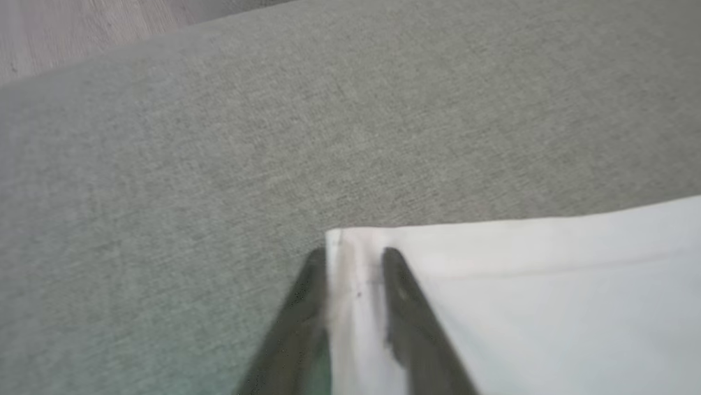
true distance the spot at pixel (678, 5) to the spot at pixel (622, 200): 13 centimetres
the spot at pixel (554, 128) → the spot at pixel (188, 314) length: 14 centimetres
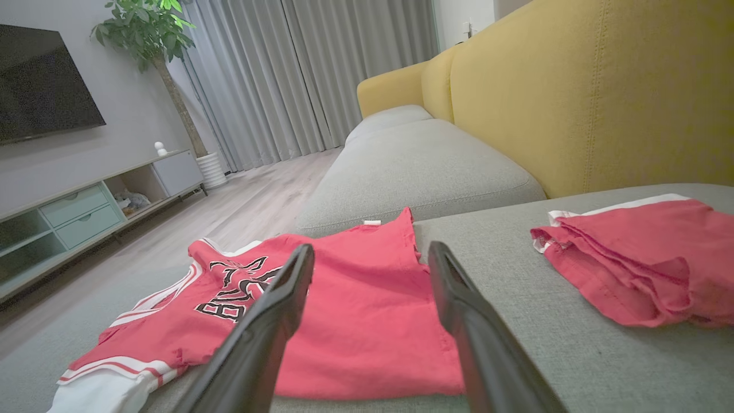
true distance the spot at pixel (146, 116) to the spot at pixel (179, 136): 39 centimetres
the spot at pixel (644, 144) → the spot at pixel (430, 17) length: 347 centimetres
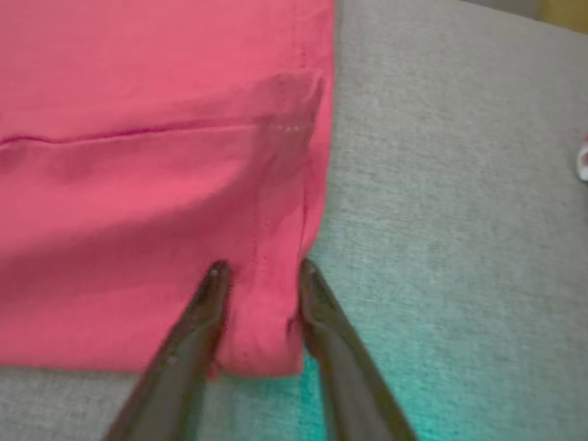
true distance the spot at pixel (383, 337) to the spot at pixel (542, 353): 6 centimetres
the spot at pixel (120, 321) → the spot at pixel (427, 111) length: 15 centimetres
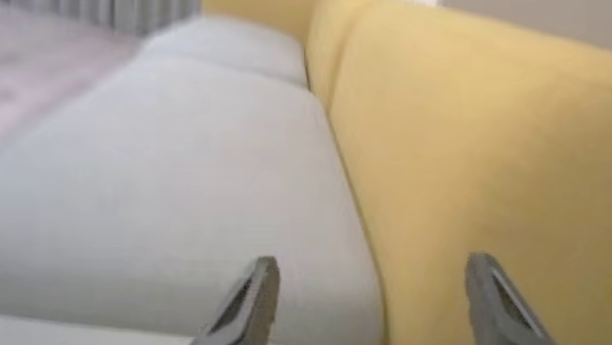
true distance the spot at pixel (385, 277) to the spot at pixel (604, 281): 28 centimetres
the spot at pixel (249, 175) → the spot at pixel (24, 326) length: 41 centimetres
